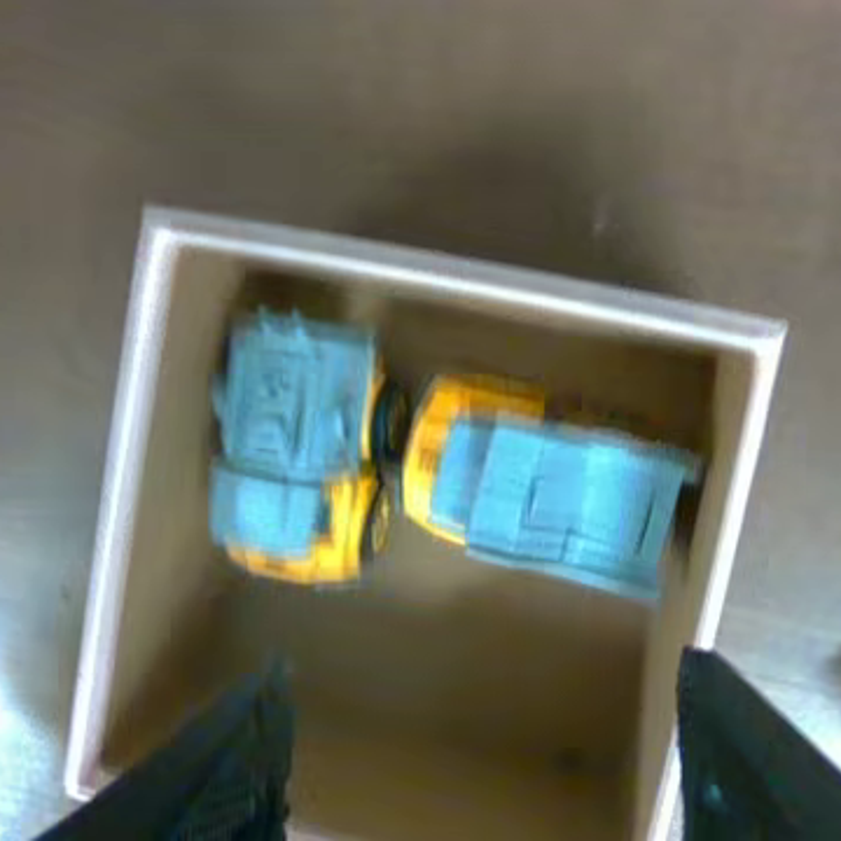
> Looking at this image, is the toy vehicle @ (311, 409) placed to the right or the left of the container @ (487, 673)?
left
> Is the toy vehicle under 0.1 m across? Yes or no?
Yes.
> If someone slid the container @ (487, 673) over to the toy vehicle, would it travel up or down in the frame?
up
